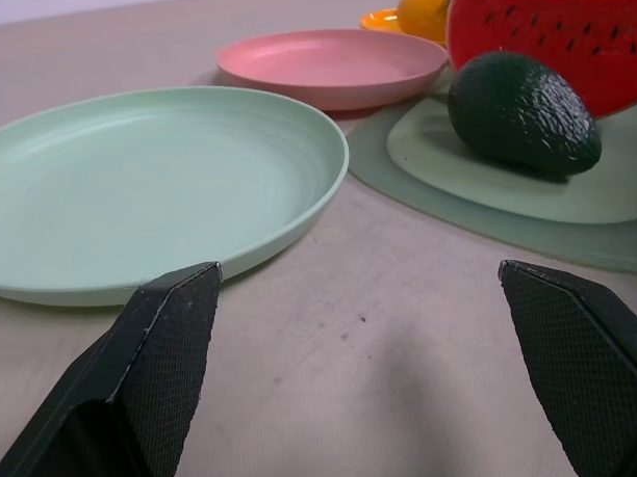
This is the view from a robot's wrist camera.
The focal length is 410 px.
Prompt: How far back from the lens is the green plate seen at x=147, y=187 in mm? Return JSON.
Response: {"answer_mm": 216}

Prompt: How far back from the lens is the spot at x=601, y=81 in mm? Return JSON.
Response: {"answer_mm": 234}

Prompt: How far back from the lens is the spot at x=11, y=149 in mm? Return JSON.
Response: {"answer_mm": 227}

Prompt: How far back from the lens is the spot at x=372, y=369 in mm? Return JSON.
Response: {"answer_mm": 133}

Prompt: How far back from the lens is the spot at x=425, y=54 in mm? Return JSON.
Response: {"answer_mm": 355}

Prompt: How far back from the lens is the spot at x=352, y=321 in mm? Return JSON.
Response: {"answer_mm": 148}

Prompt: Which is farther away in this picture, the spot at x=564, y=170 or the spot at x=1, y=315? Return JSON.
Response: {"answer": "spot at x=564, y=170"}

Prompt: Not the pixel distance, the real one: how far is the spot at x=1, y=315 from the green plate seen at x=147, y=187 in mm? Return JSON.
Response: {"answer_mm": 89}

